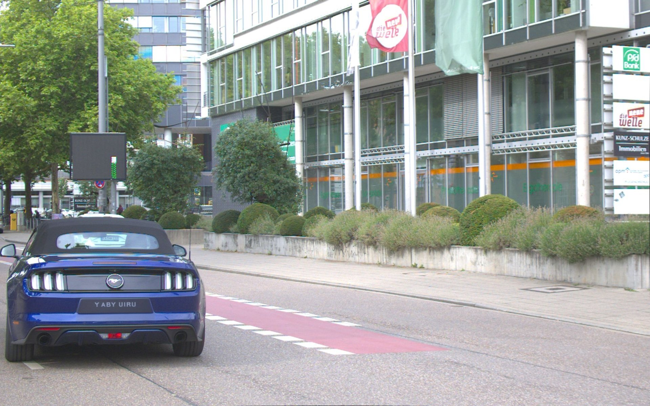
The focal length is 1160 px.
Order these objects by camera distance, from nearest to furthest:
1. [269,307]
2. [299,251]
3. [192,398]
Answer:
[192,398]
[269,307]
[299,251]

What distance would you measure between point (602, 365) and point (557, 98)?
30492mm

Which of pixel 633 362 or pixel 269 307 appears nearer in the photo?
pixel 633 362

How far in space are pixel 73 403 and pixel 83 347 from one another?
117cm

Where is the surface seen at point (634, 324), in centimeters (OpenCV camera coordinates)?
(418, 167, 1554)

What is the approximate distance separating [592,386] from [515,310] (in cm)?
766

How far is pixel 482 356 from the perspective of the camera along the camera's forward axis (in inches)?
486

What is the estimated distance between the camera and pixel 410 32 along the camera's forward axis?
29504 millimetres

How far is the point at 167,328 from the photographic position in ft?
33.4

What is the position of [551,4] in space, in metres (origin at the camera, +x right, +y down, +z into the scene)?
(7.51, -6.36, 38.14)

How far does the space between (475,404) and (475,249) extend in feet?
51.2

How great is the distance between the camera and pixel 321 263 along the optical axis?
31.1 metres

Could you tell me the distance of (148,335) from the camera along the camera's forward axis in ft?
32.9

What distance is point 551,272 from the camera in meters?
21.8

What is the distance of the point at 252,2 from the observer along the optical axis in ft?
198

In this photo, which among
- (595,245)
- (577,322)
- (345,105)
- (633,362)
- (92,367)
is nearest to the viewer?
(92,367)

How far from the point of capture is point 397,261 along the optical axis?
91.5 feet

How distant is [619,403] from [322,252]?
23175 millimetres

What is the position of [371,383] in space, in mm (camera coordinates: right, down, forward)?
(423, 1592, 10064)

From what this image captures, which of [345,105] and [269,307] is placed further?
[345,105]

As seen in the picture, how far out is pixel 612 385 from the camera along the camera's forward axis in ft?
33.0

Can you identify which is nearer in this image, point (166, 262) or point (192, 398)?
point (192, 398)

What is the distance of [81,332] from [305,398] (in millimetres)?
2116
